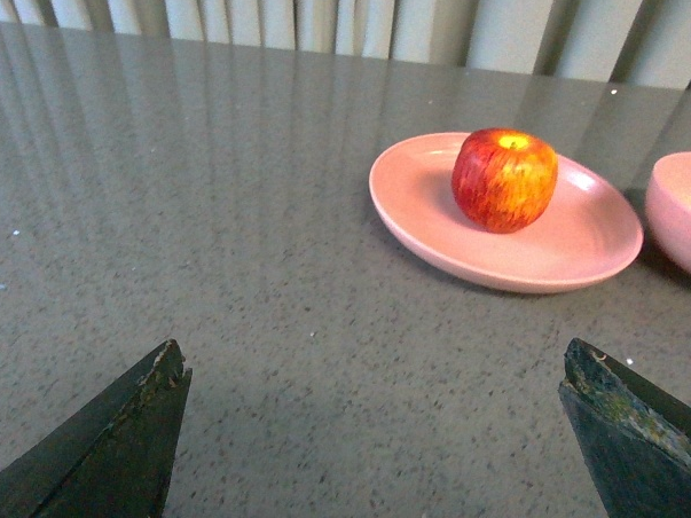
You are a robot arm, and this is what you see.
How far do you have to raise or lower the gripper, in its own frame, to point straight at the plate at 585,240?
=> 9.2 centimetres down
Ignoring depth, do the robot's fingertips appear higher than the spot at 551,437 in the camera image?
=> yes
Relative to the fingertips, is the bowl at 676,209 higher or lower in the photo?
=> higher
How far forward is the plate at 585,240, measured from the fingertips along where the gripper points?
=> 21.6 centimetres
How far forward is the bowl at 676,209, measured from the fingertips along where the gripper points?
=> 17.9 centimetres
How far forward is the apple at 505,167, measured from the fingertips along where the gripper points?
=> 20.7 centimetres
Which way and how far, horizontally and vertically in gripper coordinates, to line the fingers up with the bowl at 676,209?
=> 21.1 centimetres right; 5.0 centimetres down
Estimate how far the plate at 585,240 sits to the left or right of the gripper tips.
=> 18.3 centimetres right
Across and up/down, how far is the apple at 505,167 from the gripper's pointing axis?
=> 11.0 centimetres right; 3.4 centimetres down
